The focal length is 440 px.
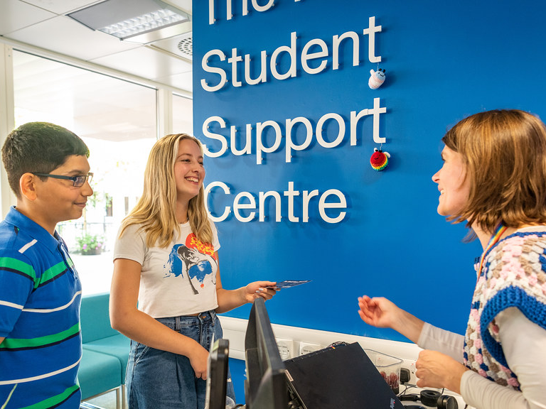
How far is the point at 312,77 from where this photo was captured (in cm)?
214

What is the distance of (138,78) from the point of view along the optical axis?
477cm

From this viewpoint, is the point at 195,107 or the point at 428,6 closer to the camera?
the point at 428,6

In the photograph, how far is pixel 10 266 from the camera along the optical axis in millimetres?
1109

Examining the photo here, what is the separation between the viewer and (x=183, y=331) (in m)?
1.63

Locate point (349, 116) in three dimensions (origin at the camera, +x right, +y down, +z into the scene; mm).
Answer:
(358, -413, 2062)

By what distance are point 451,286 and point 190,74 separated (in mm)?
3688

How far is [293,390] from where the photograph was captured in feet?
3.58

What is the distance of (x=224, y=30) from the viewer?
2403 millimetres

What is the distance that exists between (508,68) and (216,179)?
4.85ft

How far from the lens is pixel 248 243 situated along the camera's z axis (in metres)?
2.34

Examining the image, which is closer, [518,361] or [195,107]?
[518,361]

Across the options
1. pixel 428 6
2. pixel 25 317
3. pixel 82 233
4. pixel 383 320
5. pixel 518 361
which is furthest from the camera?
pixel 82 233

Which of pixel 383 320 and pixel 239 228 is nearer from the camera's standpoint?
pixel 383 320

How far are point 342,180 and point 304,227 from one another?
30cm

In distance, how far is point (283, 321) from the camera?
7.46ft

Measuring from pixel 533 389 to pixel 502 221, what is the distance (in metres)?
0.37

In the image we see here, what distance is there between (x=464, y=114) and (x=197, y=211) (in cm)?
120

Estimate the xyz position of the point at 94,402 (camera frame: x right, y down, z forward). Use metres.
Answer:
(-1.64, 1.81, 3.97)

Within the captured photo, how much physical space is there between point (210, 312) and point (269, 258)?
611 mm

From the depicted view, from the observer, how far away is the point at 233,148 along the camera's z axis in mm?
2356

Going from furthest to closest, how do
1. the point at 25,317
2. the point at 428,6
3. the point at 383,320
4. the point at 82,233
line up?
the point at 82,233
the point at 428,6
the point at 383,320
the point at 25,317

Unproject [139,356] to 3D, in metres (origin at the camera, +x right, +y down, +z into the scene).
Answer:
(-0.49, 0.56, 1.61)
